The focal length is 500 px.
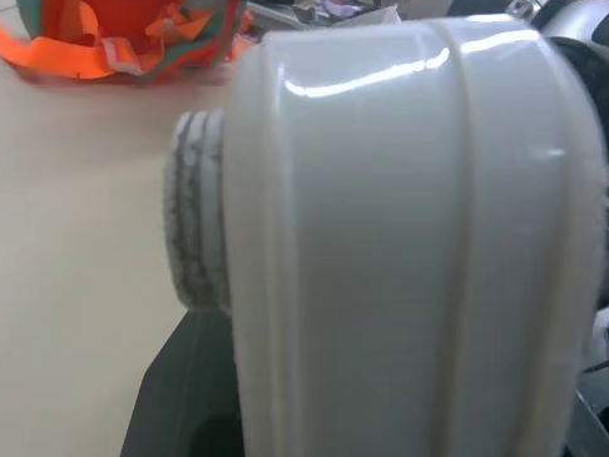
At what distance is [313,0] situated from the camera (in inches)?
15.66

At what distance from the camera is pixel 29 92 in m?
0.316

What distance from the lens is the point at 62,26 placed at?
340 mm

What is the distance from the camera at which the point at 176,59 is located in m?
0.381

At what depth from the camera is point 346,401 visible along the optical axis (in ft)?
0.203

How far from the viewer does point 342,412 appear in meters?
0.062

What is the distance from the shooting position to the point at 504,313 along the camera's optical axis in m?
0.063

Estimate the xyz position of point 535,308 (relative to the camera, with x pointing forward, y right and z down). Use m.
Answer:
(0.064, 0.029, 0.010)

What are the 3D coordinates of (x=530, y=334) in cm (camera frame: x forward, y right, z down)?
(6.3, 2.8, 1.3)

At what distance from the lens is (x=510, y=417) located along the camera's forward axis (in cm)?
6.5

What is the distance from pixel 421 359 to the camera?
0.062 metres

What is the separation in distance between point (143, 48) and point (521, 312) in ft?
1.221

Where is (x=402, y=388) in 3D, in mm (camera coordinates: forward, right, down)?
(63, 12, 20)
